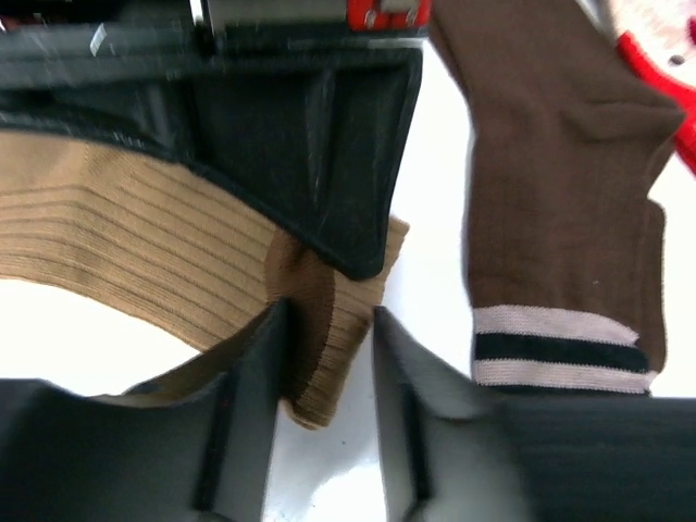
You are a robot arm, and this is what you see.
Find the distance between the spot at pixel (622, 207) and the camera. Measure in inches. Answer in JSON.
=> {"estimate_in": 7.2}
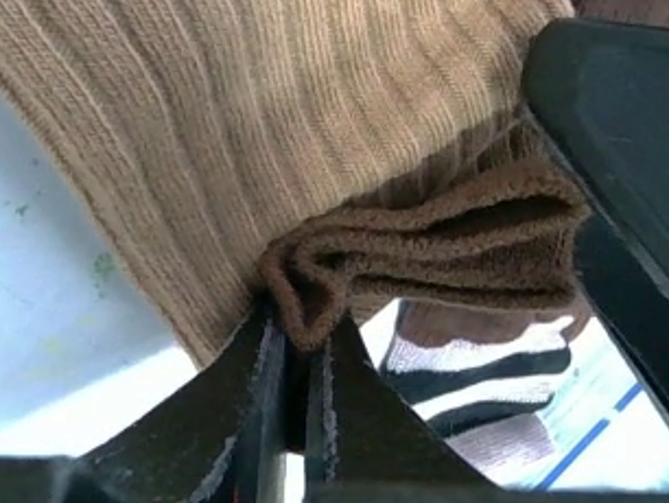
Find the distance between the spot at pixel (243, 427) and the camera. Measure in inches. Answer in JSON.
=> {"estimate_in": 3.5}
